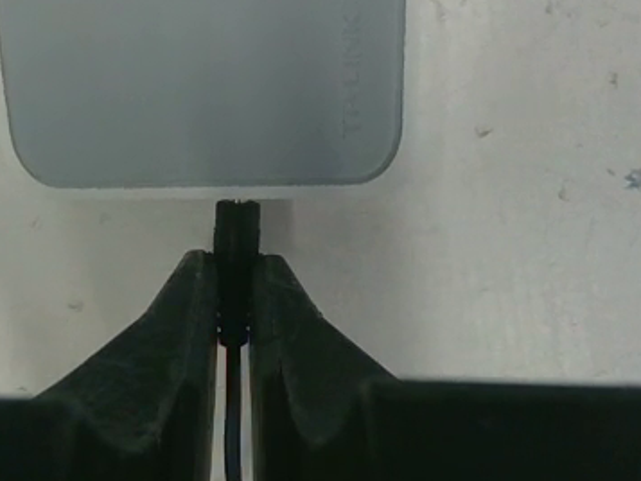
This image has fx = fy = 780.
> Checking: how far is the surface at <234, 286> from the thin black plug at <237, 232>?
about 0.4in
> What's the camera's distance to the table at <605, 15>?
about 5.6in
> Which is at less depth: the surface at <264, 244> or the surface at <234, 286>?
the surface at <234, 286>
